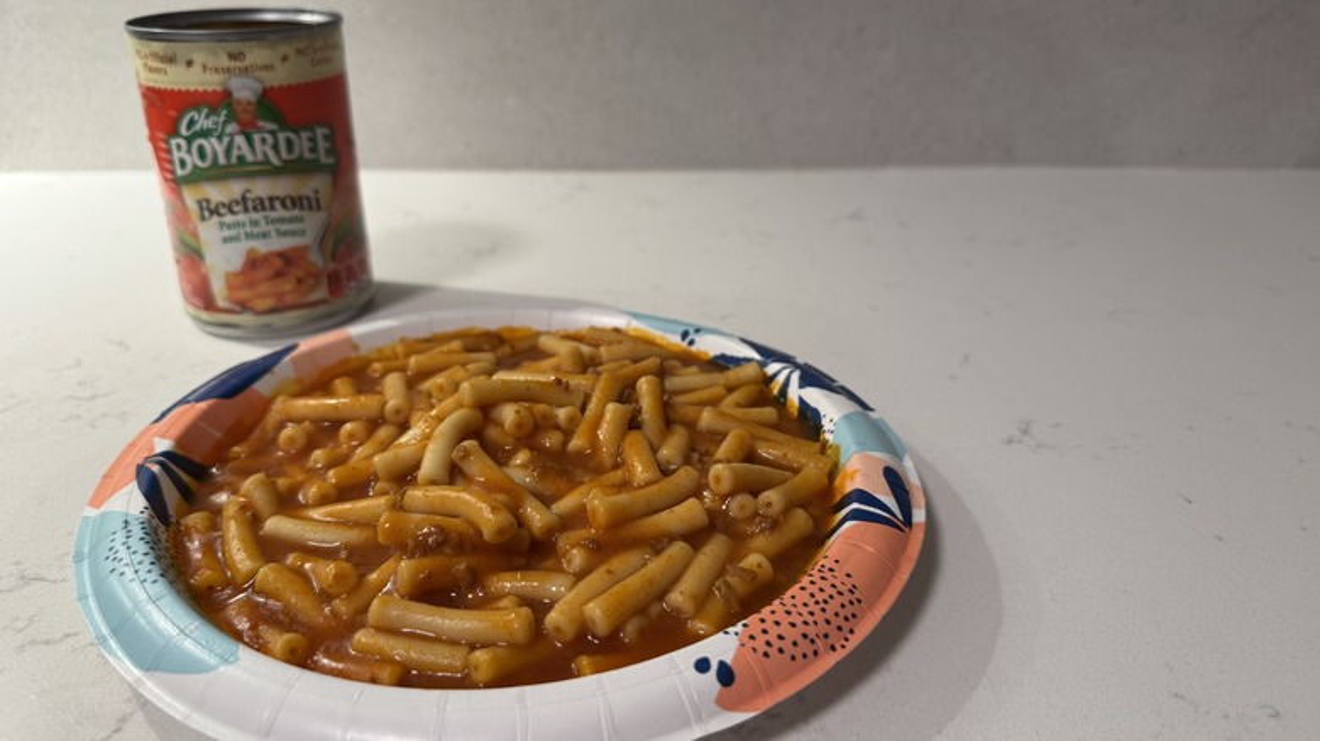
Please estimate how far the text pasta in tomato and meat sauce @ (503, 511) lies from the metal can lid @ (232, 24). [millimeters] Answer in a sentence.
The vector from the text pasta in tomato and meat sauce @ (503, 511) to the metal can lid @ (232, 24) has a length of 226 mm.
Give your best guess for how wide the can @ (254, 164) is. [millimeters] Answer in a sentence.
A grasp on the can @ (254, 164) requires a jaw opening of about 64 mm.
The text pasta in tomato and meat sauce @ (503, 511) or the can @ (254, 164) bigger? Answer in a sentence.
When the text pasta in tomato and meat sauce @ (503, 511) is compared to the can @ (254, 164), the one with the greater longest dimension is the text pasta in tomato and meat sauce.
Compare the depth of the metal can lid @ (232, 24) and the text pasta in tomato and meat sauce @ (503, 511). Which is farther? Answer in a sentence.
In terms of distance to the camera, between the metal can lid @ (232, 24) and the text pasta in tomato and meat sauce @ (503, 511) the larger belongs to the metal can lid.
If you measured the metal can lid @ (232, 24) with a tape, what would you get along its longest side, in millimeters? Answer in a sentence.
Based on the photo, the length of the metal can lid @ (232, 24) is estimated at 73 mm.
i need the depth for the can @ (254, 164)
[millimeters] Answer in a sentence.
From where the picture was taken, the can @ (254, 164) is about 512 mm away.
